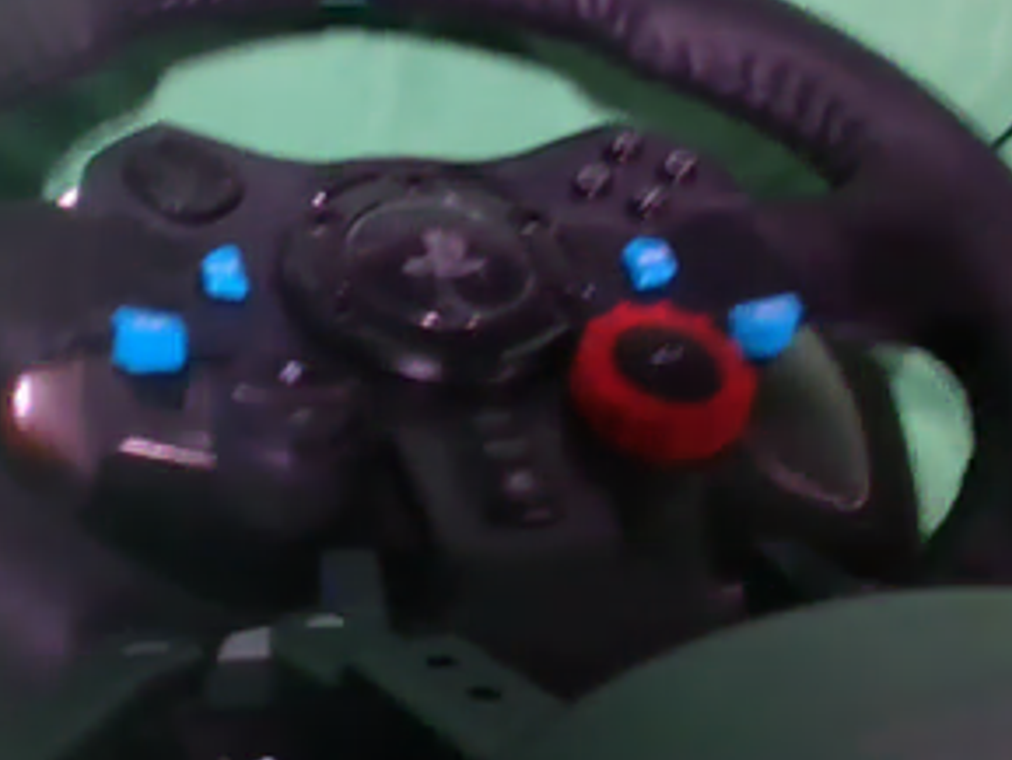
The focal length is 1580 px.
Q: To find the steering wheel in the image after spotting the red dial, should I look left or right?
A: left
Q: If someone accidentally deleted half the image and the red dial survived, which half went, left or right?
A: left
